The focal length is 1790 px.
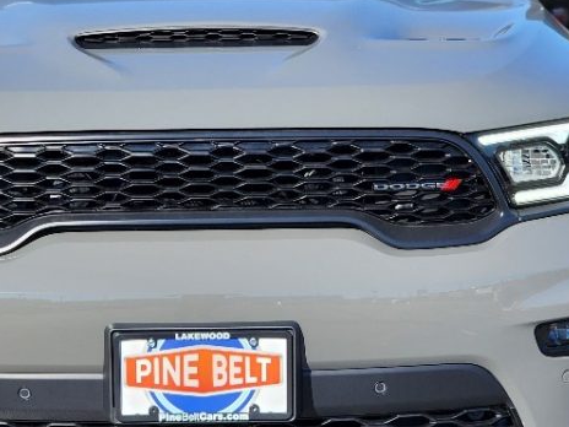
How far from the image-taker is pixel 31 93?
11.6 feet

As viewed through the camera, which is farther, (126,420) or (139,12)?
(139,12)

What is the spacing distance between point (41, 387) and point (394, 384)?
68cm

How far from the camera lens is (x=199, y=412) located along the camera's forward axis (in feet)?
11.3

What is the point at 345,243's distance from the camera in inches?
136

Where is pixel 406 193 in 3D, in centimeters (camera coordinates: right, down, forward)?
(24, -4, 352)

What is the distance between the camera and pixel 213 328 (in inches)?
133

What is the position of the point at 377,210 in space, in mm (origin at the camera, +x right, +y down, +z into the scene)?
(181, -6, 3511)

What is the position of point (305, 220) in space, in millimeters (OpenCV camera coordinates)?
(41, 13, 3461)

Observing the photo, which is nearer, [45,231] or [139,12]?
[45,231]

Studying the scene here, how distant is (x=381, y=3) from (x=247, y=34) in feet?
1.72

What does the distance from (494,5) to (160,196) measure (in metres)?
1.31

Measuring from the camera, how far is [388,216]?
11.5 feet

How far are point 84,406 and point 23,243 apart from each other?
0.33 metres

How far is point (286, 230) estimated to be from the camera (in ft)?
11.3

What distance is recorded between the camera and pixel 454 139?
355cm

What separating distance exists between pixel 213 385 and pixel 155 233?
12.3 inches

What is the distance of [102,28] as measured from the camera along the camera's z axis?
12.8ft

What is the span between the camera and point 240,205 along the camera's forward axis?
3491 mm

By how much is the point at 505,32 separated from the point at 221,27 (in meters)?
0.65
